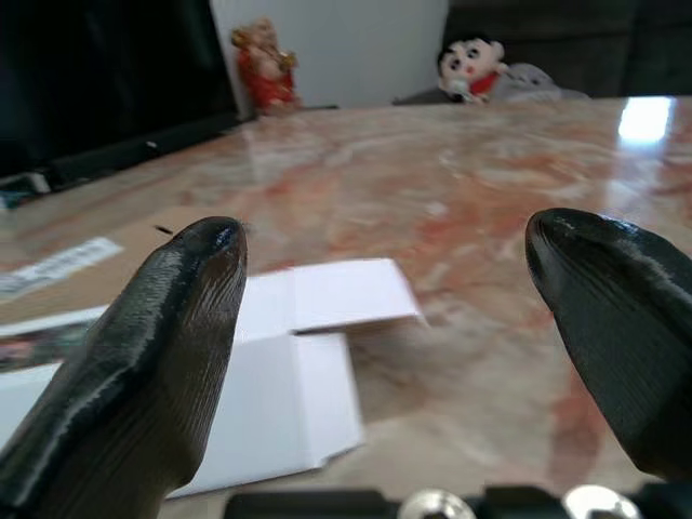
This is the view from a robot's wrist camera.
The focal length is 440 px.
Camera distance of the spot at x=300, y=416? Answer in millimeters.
180 millimeters

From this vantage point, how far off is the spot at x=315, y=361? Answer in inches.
7.6 inches

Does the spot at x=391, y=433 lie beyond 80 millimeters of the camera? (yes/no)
yes

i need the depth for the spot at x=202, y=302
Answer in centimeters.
7.0 centimeters

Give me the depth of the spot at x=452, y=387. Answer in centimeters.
19.8 centimeters

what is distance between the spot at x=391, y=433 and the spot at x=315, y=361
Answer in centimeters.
4.4 centimeters

